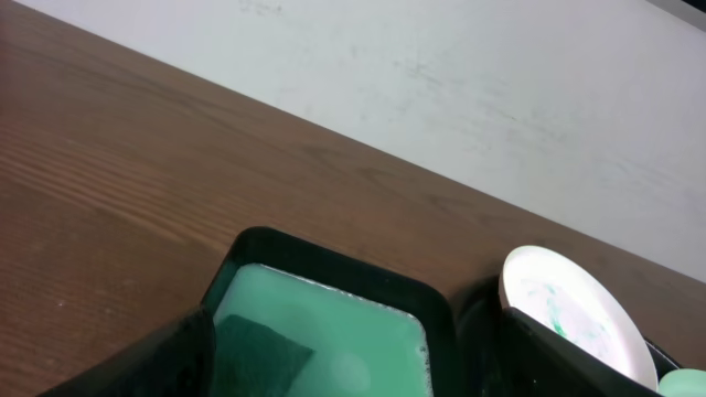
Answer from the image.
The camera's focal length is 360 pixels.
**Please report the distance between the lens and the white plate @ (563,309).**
15.9 inches

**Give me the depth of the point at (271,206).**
15.2 inches

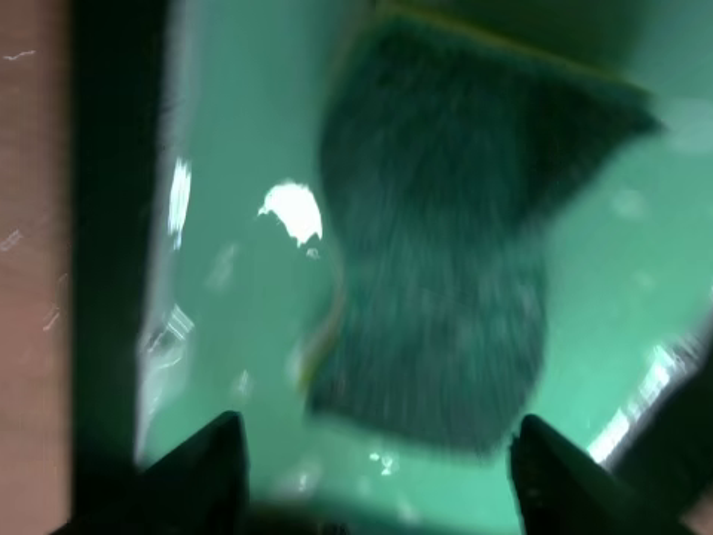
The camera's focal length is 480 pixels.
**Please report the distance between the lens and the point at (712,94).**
4.7 inches

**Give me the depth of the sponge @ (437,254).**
4.9 inches

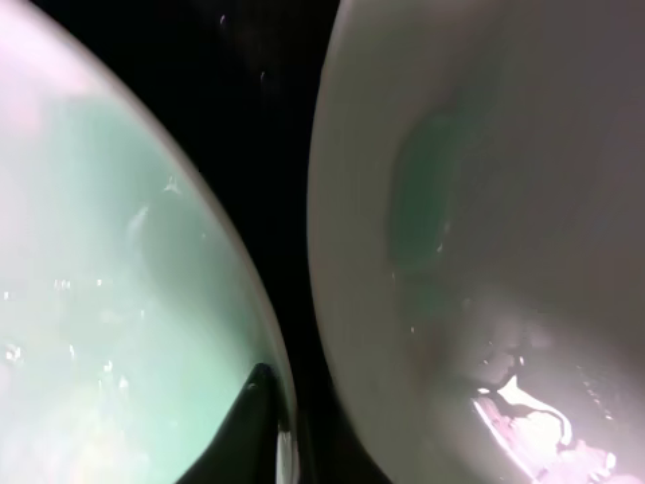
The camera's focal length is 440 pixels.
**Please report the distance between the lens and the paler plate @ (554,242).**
3.1 inches

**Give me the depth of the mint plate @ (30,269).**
3.8 inches

